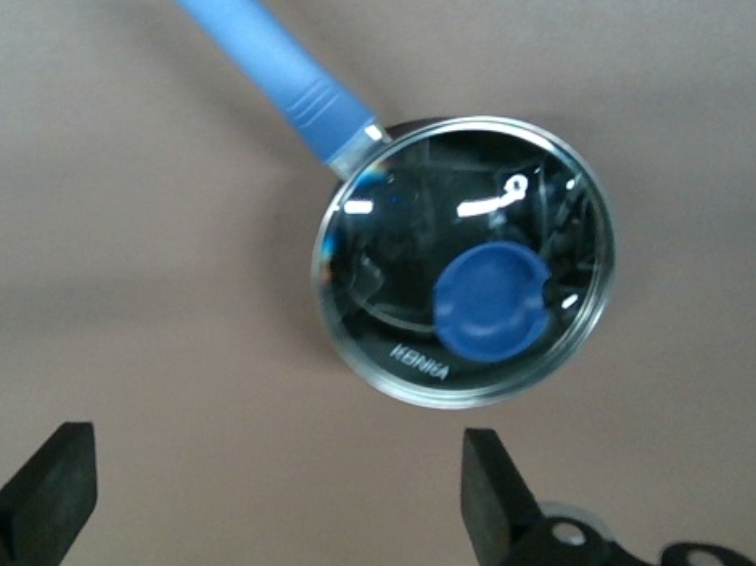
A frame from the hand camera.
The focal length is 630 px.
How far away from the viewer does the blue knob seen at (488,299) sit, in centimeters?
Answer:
30.3 cm
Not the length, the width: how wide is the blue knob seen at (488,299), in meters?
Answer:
0.054 m
